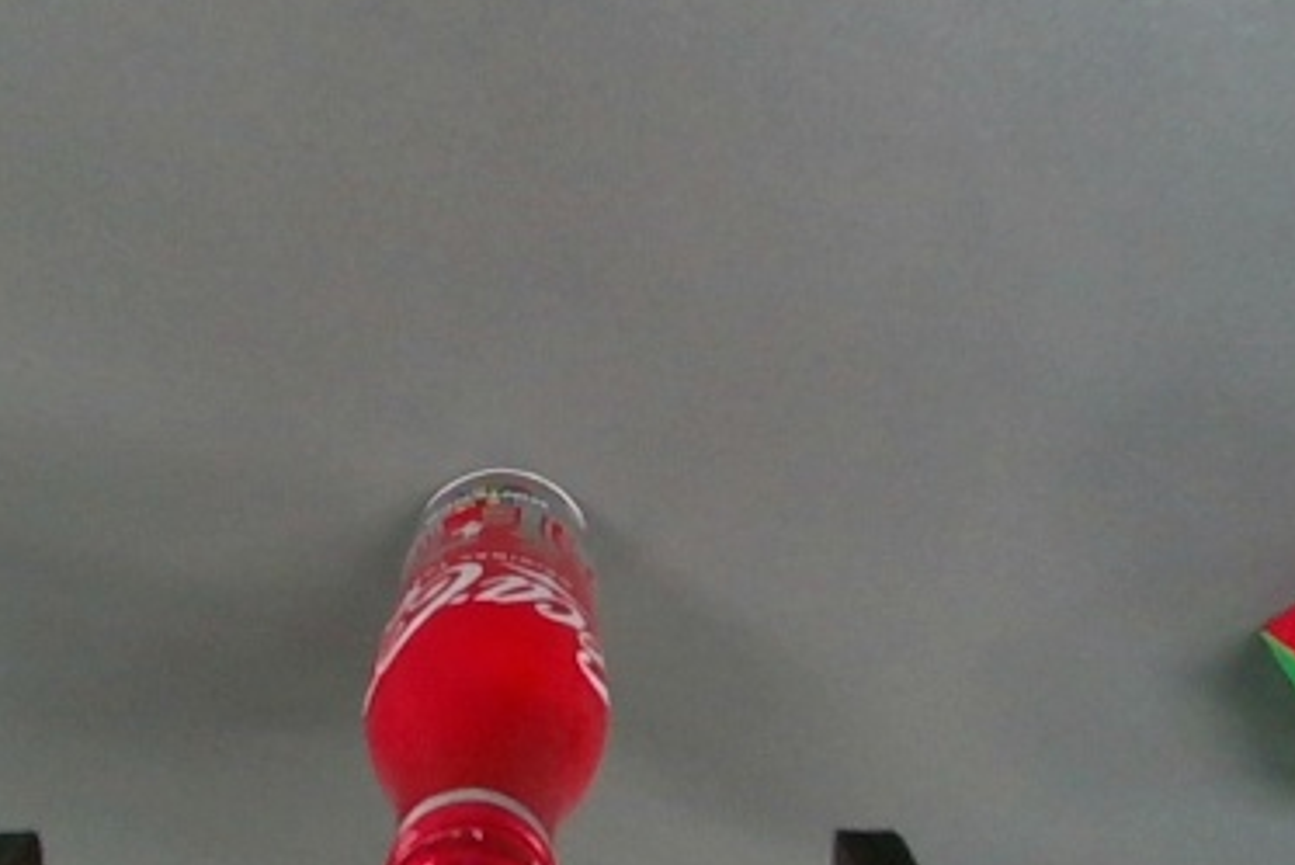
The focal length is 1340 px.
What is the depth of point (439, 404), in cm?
38.2
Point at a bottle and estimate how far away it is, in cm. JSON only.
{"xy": [487, 689], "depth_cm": 26.3}
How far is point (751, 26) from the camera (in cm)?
35.9
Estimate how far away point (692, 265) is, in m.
0.37
